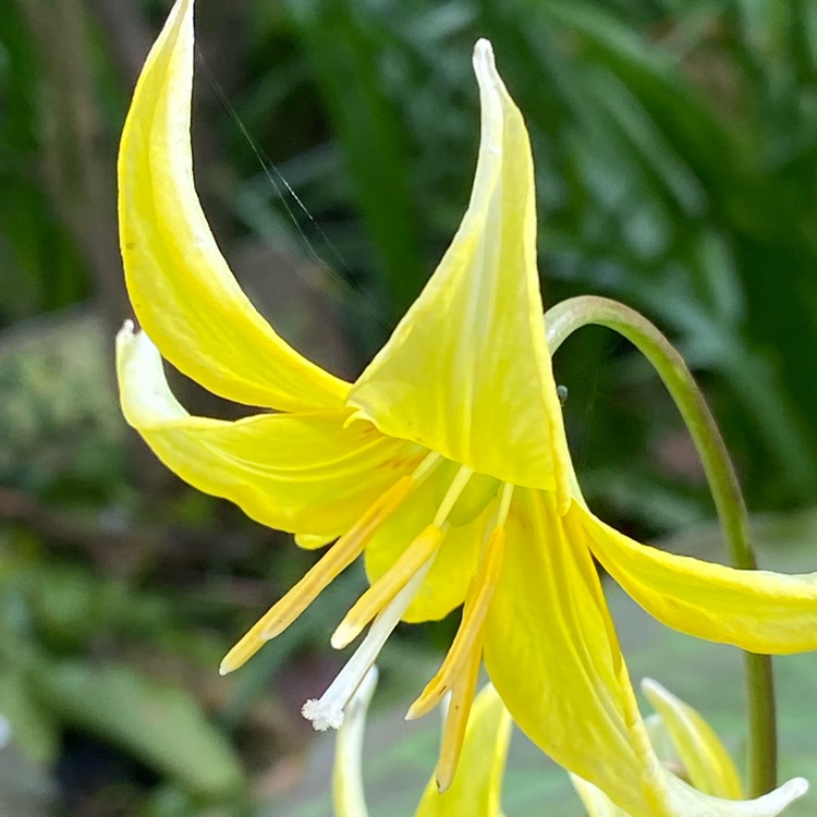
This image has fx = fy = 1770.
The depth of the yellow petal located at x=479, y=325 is 14.6 centimetres.
